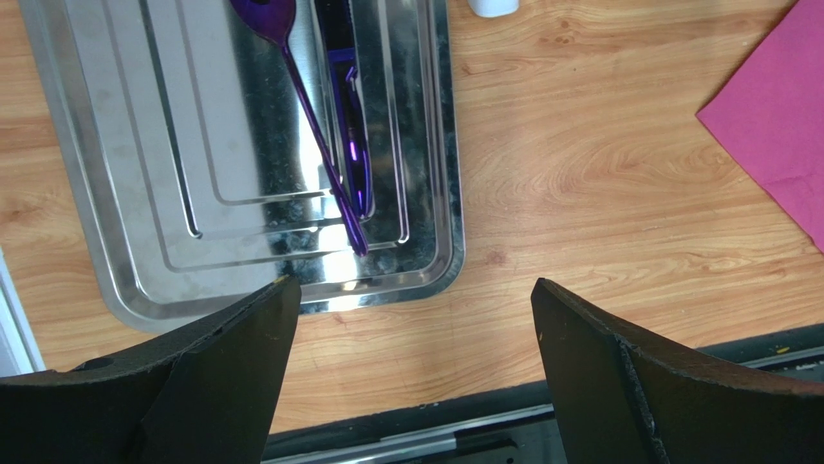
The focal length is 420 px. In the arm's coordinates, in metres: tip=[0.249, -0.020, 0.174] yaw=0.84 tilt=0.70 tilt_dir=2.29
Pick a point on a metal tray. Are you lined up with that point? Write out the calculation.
Metal tray: at (116, 145)
Where the gripper would land if lowered straight down: (394, 222)
Gap right in the picture ≈ -0.188 m
Gap up in the picture ≈ 0.053 m
Picture right, in the arm's axes = (cos(yaw), sin(yaw)) = (cos(0.84), sin(0.84)) = (0.667, 0.745)
Picture up, in the arm's axes = (-sin(yaw), cos(yaw)) = (-0.745, 0.667)
Move = gap right * picture right + gap up * picture up = -0.188 * (0.667, 0.745) + 0.053 * (-0.745, 0.667) = (-0.165, -0.105) m
Target = tip + move = (0.249, -0.020) + (-0.165, -0.105) = (0.084, -0.125) m
Length of the move = sqrt((-0.165)^2 + (-0.105)^2) = 0.196 m
Lined up (within 0.02 m)? 0.196 >= 0.02, so no
